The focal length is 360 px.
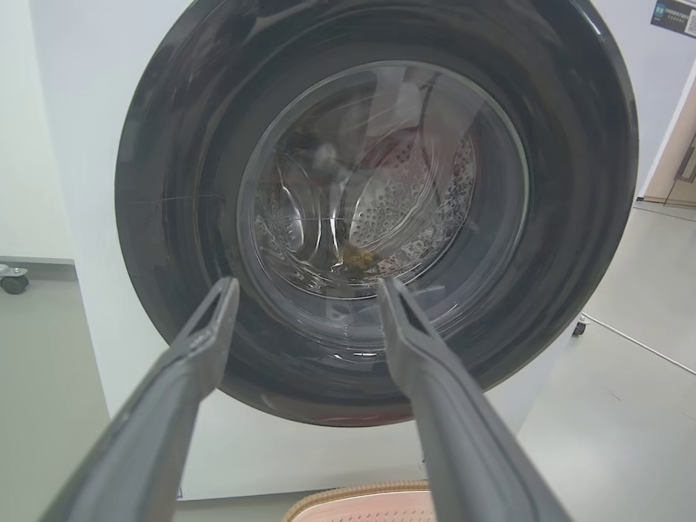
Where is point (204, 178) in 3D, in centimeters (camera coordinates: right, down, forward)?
(-13.0, -7.5, 31.4)

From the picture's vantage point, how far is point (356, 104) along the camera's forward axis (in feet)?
1.144

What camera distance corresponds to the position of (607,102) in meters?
0.341

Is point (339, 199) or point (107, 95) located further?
point (339, 199)

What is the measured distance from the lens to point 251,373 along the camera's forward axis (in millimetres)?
410

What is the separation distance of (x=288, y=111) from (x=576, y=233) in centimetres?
33.0

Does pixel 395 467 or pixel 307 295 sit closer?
pixel 307 295

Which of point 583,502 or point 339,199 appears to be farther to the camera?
point 583,502

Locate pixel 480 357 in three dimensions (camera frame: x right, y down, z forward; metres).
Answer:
(0.163, 0.120, 0.453)

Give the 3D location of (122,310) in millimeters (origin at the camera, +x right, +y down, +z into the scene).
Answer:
(-254, 56, 369)

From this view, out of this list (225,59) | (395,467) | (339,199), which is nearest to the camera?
(225,59)

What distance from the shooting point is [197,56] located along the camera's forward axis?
0.865 ft

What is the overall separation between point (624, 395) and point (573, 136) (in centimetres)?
97.9

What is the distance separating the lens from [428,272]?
47.1cm

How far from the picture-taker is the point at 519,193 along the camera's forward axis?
0.409 metres

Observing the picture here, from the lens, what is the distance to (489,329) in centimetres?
45.0

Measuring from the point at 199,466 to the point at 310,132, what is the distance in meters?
0.509

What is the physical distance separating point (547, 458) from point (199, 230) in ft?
2.746

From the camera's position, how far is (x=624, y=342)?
4.191 feet

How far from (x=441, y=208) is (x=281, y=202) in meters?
0.188

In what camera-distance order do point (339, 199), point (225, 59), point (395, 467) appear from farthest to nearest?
1. point (395, 467)
2. point (339, 199)
3. point (225, 59)

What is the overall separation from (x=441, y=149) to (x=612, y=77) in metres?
0.151

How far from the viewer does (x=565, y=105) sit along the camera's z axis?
345 millimetres
